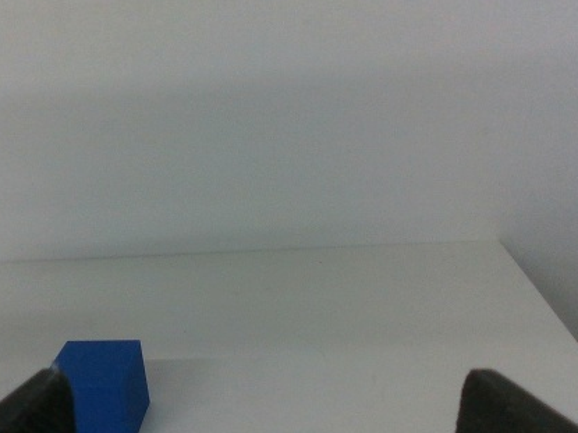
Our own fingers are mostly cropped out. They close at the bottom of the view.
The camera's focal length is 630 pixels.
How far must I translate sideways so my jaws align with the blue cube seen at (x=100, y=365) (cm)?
From here, 8.7 centimetres left.

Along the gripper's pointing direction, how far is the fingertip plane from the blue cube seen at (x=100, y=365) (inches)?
About 9.5 inches, forward only.

